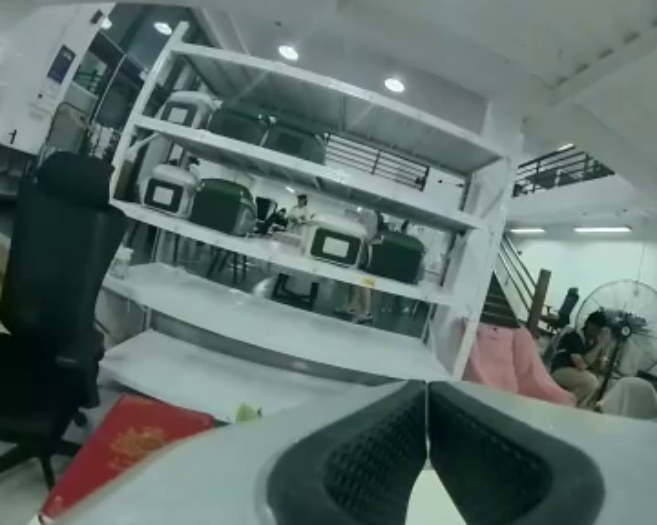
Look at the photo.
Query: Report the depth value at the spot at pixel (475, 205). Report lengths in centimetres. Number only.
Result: 169.0
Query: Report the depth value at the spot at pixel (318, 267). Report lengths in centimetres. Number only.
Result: 128.8
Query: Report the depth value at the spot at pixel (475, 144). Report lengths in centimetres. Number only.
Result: 122.7
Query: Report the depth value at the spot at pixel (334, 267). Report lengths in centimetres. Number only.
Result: 129.4
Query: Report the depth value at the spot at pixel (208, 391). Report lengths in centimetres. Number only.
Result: 156.6
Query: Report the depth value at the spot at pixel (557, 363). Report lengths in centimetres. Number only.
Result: 206.1
